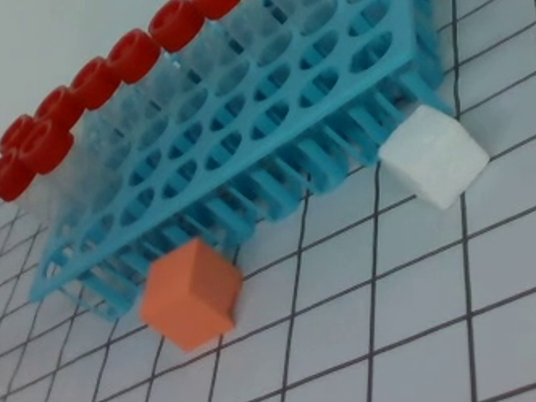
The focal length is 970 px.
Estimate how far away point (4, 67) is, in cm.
74.6
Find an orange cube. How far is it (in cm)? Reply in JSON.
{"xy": [191, 291], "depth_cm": 44.3}
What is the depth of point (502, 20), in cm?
46.7
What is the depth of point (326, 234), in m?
0.45
